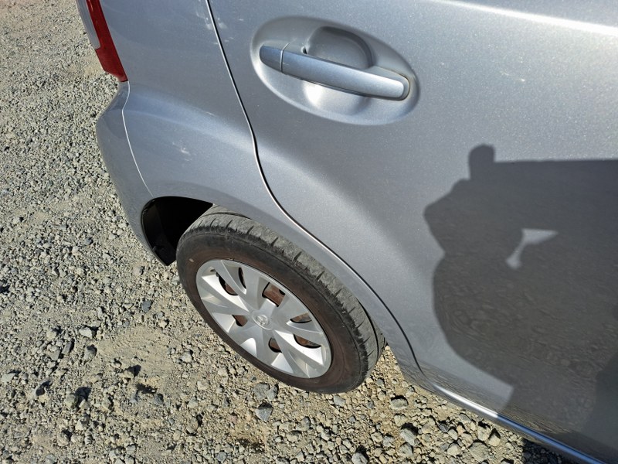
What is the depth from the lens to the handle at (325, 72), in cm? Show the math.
Edge pixels: (258, 54), (409, 91)
Physical size parallel to the image plane ~ 20.0 cm
Size in pixels = sqrt((409 - 258)**2 + (91 - 54)**2) = 155 px
Focal length ~ 430 px
Distance = focal length * physical size / size in pixels = 430 * 20.0 / 155 = 55.5 cm
